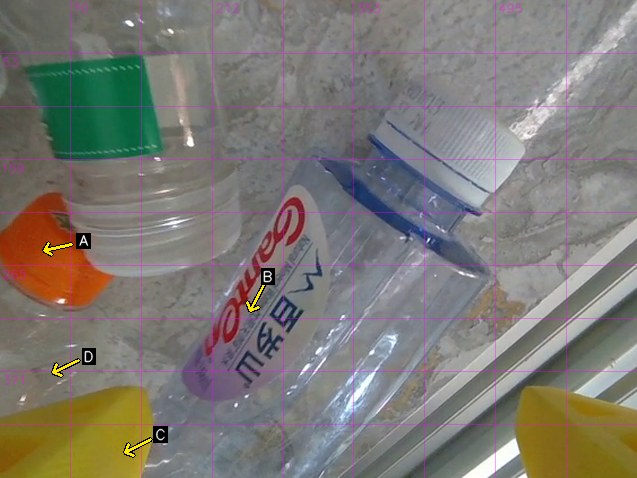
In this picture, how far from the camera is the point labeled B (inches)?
4.0 inches
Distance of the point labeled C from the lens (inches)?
3.3 inches
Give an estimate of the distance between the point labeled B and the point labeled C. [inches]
1.5 inches
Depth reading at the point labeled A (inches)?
4.6 inches
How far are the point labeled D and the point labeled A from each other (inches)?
3.0 inches
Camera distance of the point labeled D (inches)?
6.7 inches
